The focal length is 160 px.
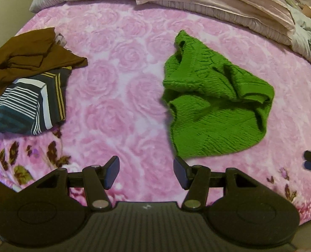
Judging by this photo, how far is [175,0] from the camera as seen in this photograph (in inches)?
19.20

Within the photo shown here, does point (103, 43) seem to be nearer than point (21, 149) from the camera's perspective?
No

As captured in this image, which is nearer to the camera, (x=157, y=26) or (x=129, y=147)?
(x=129, y=147)

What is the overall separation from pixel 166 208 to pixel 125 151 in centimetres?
25.7

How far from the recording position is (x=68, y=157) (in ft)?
0.956

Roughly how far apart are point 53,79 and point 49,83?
15 millimetres

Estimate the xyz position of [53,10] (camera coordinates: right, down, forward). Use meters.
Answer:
(-0.500, -0.583, 0.502)

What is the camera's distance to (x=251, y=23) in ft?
1.658

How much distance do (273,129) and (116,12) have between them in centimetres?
69.0

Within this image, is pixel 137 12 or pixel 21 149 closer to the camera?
pixel 21 149

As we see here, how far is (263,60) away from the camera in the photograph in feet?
1.536

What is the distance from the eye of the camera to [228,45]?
0.470m

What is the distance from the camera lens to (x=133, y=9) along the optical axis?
1.664 ft

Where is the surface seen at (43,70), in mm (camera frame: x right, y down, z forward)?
(-297, -149, 325)

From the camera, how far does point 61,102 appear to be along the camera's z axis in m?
0.318

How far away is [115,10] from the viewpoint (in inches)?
19.87

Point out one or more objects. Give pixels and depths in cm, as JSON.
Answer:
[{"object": "brown garment", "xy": [31, 53], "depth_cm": 30.8}, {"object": "pillows", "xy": [214, 6], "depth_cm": 48.5}, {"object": "green sweater", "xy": [212, 101], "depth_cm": 32.5}, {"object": "striped garment", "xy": [25, 105], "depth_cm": 28.5}, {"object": "bed", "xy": [117, 92], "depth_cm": 36.3}]

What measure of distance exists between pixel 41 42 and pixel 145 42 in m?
0.322
